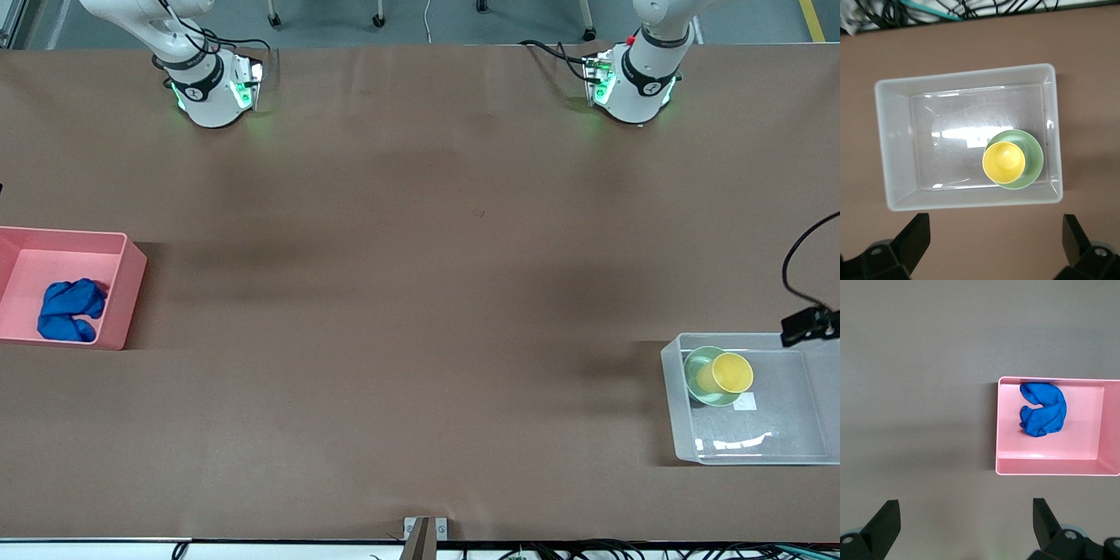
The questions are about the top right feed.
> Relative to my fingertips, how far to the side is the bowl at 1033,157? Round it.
2 in to the right to line up with the bowl at 1033,157.
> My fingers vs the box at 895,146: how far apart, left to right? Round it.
That's 9 in to the left.
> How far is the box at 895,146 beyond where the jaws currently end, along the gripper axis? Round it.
Close to 11 in.
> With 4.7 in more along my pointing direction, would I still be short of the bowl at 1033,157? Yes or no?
Yes.
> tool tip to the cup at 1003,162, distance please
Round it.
Around 10 in to the cup at 1003,162.
